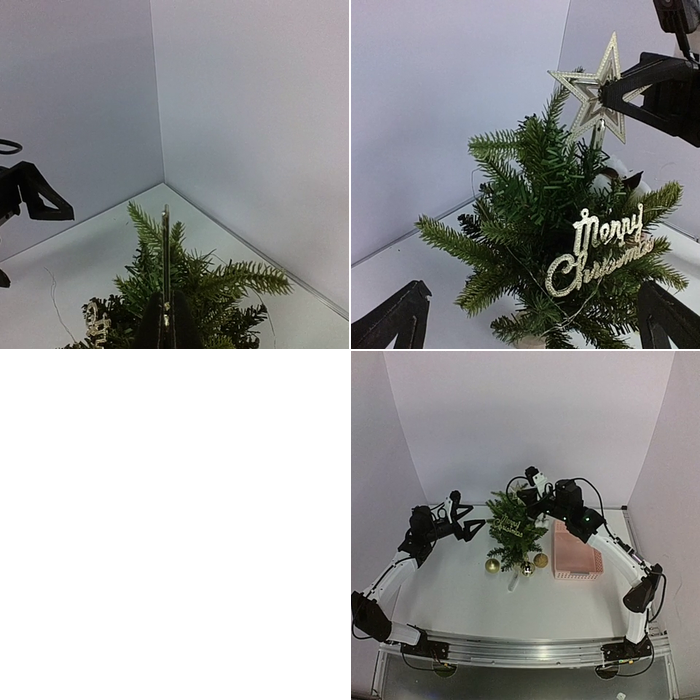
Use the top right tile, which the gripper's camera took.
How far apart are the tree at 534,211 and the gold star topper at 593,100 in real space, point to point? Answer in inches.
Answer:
Roughly 3.7 in
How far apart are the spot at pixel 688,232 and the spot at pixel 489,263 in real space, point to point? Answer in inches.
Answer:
Roughly 32.1 in
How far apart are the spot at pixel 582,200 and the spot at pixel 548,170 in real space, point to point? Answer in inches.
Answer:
Roughly 1.5 in
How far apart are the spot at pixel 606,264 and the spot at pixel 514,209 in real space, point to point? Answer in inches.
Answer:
Roughly 3.3 in
